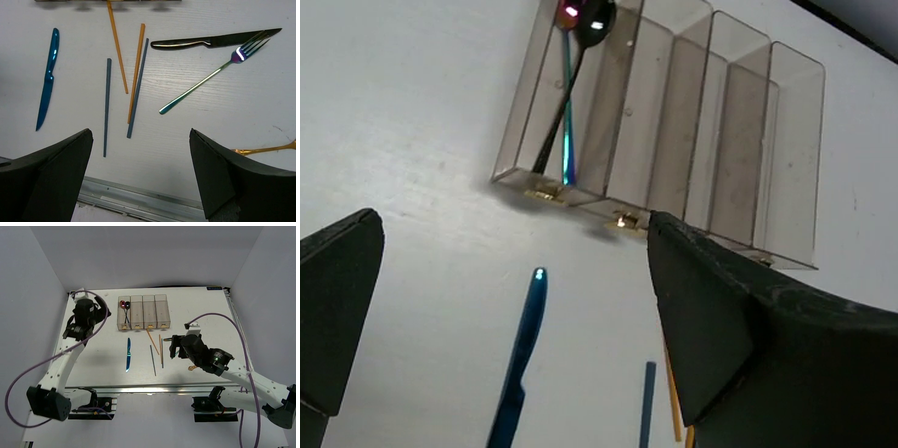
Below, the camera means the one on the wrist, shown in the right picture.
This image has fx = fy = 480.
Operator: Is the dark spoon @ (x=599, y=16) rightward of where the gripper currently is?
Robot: Yes.
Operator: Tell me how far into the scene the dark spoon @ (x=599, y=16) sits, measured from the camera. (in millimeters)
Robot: 459 millimeters.
